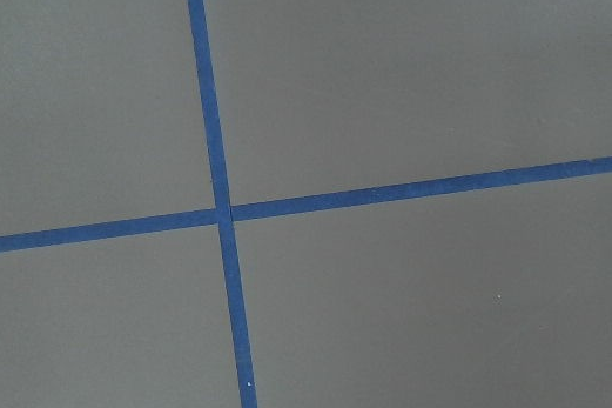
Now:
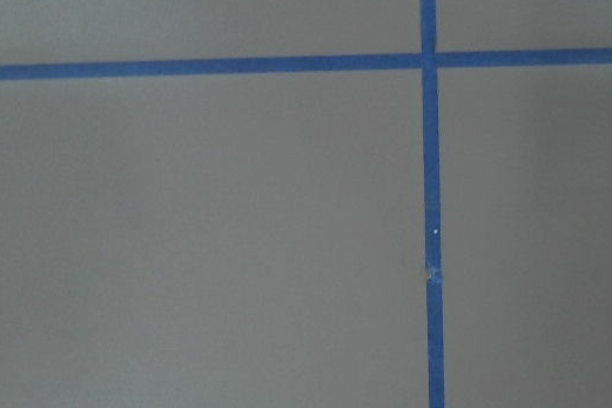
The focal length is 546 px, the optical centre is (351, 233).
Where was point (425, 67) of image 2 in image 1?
[221, 222]
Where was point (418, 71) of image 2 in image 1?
[215, 226]
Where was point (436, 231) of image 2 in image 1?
[249, 383]
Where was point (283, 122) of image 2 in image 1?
[84, 291]
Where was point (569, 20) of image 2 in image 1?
[356, 162]
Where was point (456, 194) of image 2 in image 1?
[265, 344]
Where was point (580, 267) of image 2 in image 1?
[396, 402]
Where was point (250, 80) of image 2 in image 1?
[46, 252]
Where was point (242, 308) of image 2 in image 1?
out of view
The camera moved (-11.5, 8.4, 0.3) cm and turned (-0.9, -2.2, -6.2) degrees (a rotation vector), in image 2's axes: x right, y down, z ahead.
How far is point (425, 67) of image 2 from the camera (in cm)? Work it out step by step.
In image 1: (221, 222)
Lens distortion: small
Without the rotation = (221, 222) rotated by (0.9, 2.2, 6.2) degrees = (245, 201)
Shift in x = 245 - 425 = -180 px
Pixels from centre = 245 - 351 = -106 px
Depth = (focal length * move right - pixels from centre * move ahead) / shift = (546 * (-11.5) - (-106) * 0.3) / (-180) = (-6279 - (-31.8)) / (-180) = -6247.2 / (-180) = 34.7 cm
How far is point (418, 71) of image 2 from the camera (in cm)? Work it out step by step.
In image 1: (215, 226)
Lens distortion: small
Without the rotation = (215, 226) rotated by (0.9, 2.2, 6.2) degrees = (239, 204)
Shift in x = 239 - 418 = -179 px
Pixels from centre = 239 - 351 = -112 px
Depth = (focal length * move right - pixels from centre * move ahead) / shift = (546 * (-11.5) - (-112) * 0.3) / (-179) = (-6279 - (-33.6)) / (-179) = -6245.4 / (-179) = 34.9 cm
